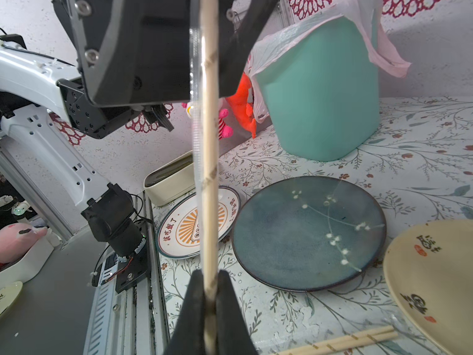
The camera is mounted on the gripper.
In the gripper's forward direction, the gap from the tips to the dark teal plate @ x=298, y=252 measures 15.2 cm.
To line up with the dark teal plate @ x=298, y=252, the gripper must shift right.
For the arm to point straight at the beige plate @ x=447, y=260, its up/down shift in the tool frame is 9.5 cm down.
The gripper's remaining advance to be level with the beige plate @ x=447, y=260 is 9.5 cm.
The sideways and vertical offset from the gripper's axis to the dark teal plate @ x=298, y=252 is 12.4 cm right and 14.7 cm down.
